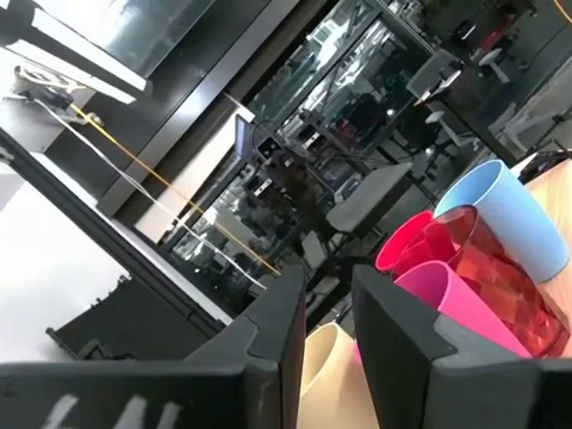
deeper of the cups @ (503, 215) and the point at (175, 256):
point at (175, 256)
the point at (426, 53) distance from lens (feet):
12.0
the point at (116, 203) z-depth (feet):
12.0
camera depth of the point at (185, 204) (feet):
12.5
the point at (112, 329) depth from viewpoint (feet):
10.2
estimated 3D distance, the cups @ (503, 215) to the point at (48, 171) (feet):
2.7
